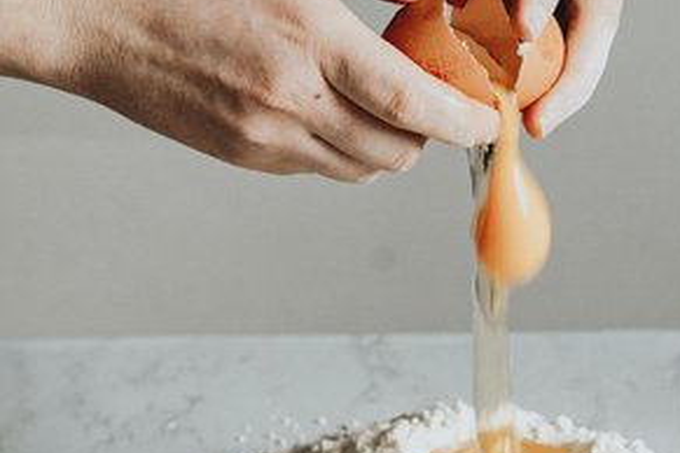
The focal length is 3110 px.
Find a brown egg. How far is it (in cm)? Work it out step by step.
Position in the image: (477, 45)
Edge pixels: (393, 17), (559, 71)
Span in pixels = √((559 − 393)² + (71 − 17)²) = 175 px
Real span ≈ 5.8 cm
Depth = focal length × real span / span in pixels = 3110 × 5.8 / 175 = 103.1 cm
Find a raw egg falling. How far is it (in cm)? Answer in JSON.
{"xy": [494, 227], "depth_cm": 103.5}
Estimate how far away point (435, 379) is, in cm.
119.2
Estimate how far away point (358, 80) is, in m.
0.99
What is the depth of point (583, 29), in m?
1.07
